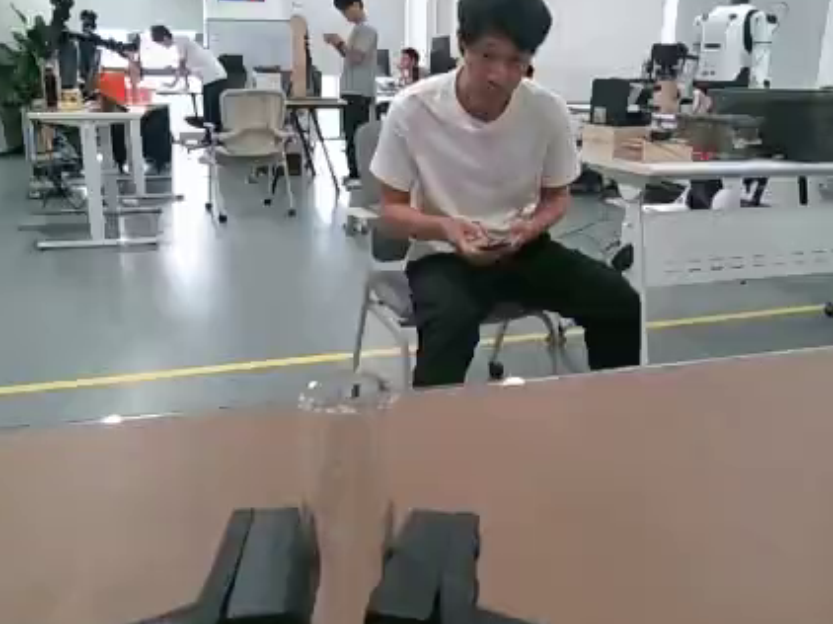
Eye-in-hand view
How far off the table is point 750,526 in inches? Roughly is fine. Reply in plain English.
It's 0 inches up.
